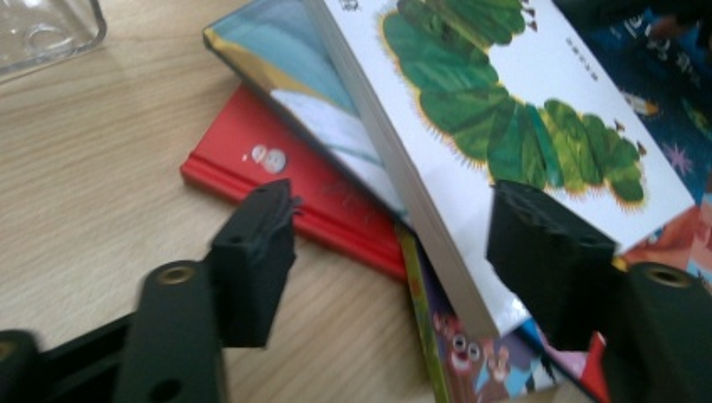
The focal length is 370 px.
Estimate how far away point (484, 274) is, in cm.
11.6
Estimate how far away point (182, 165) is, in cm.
13.0
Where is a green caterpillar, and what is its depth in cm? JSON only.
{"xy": [544, 146], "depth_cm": 14.3}
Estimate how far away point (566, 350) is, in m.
0.071
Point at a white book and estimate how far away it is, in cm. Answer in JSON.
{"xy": [487, 98], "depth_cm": 14.3}
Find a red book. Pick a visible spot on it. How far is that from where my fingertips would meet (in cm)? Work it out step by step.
Where the fingertips would meet: at (388, 208), depth ≈ 11.2 cm
Red book: at (251, 153), depth ≈ 13.9 cm
Forward = object depth − fingertip depth = 13.9 − 11.2 = 2.7 cm
Right of the fingertips ≈ -5.0 cm
Down from the fingertips ≈ -2.0 cm
Distance = √(forward² + right² + down²) = √(2.7² + (-5.0)² + (-2.0)²) = 6.0 cm
